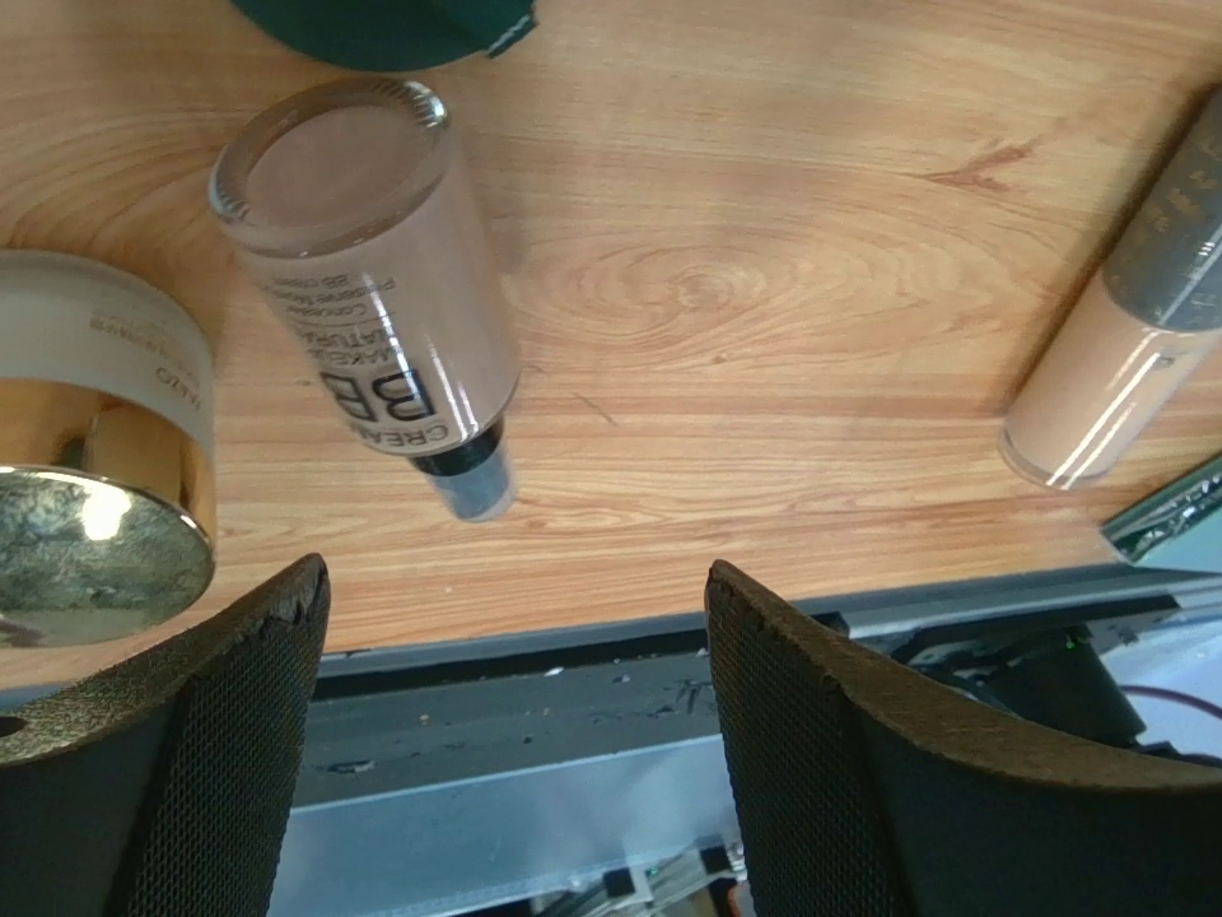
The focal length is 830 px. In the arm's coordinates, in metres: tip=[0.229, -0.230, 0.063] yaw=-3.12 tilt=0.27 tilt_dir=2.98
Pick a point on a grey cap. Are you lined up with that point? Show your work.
Grey cap: at (1166, 287)
Going straight down, the gripper lands at: (451, 354)
Offset right in the picture ≈ 0.159 m
Offset up in the picture ≈ 0.009 m
Picture right, in the arm's axes = (cos(yaw), sin(yaw)) = (cos(-3.12), sin(-3.12)) = (-1.000, -0.022)
Picture up, in the arm's axes = (-sin(yaw), cos(yaw)) = (0.022, -1.000)
Move = offset right × picture right + offset up × picture up = 0.159 × (-1.000, -0.022) + 0.009 × (0.022, -1.000) = (-0.159, -0.012) m
Target = tip + move = (0.229, -0.230) + (-0.159, -0.012) = (0.070, -0.242) m
Length of the move = √((-0.159)² + (-0.012)²) = 0.159 m
Lined up (within 0.02 m)? 0.159 ≥ 0.02, so no
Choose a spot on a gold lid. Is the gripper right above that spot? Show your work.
Gold lid: at (19, 450)
Going straight down, the gripper lands at: (451, 354)
Offset right in the picture ≈ -0.068 m
Offset up in the picture ≈ 0.040 m (measured parallel to the ground, though from here the point appears below the landing spot)
Picture right, in the arm's axes = (cos(yaw), sin(yaw)) = (cos(-3.12), sin(-3.12)) = (-1.000, -0.022)
Picture up, in the arm's axes = (-sin(yaw), cos(yaw)) = (0.022, -1.000)
Move = offset right × picture right + offset up × picture up = -0.068 × (-1.000, -0.022) + 0.040 × (0.022, -1.000) = (0.069, -0.039) m
Target = tip + move = (0.229, -0.230) + (0.069, -0.039) = (0.298, -0.269) m
Length of the move = √(0.069² + (-0.039)²) = 0.079 m
Lined up (within 0.02 m)? 0.079 ≥ 0.02, so no
